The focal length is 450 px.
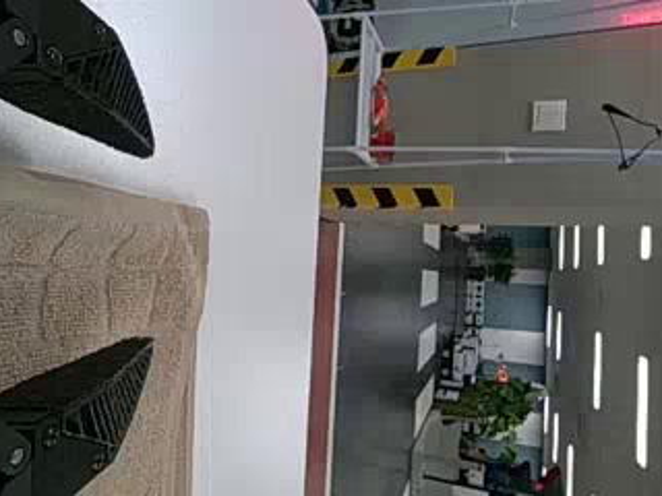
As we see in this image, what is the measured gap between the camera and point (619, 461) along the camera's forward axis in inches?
242.87

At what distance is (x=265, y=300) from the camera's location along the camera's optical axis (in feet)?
1.191

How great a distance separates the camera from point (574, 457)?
29.160 feet

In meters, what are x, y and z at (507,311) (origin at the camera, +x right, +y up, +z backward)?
(5.800, -2.074, -14.813)

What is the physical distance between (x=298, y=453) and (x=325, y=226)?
2.439m

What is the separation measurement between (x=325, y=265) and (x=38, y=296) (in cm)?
271.6

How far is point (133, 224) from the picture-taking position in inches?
8.04

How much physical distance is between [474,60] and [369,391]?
9.655 ft

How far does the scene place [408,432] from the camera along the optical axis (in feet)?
19.273

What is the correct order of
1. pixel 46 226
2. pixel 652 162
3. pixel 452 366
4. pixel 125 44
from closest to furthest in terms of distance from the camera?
pixel 46 226, pixel 125 44, pixel 652 162, pixel 452 366

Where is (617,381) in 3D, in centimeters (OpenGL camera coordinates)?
(412.2, -192.4, -649.2)

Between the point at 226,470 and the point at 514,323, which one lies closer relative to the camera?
the point at 226,470

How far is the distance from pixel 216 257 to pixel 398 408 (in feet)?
17.633

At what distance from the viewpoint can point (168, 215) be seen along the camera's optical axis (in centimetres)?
22.4

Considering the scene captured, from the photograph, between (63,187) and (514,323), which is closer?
(63,187)

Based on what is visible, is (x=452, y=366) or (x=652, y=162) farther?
(x=452, y=366)

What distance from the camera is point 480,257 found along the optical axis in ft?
48.458

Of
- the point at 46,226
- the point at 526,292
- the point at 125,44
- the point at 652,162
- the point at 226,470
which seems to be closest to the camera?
the point at 46,226

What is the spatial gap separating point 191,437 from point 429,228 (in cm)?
703.3

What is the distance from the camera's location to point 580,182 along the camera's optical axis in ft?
5.758

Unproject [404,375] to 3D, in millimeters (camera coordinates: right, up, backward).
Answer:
(892, -1551, -5481)

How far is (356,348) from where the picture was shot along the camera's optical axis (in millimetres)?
3589

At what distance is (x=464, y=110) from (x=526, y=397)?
861.7 centimetres
